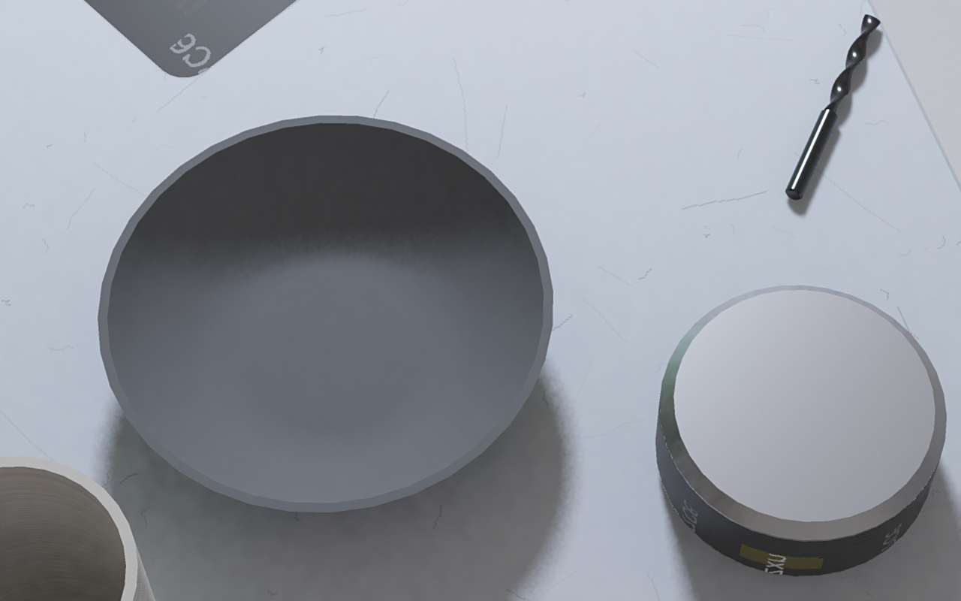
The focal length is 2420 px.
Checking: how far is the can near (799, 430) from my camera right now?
0.710 m

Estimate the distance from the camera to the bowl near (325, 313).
0.768 m

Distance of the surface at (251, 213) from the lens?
0.777 m

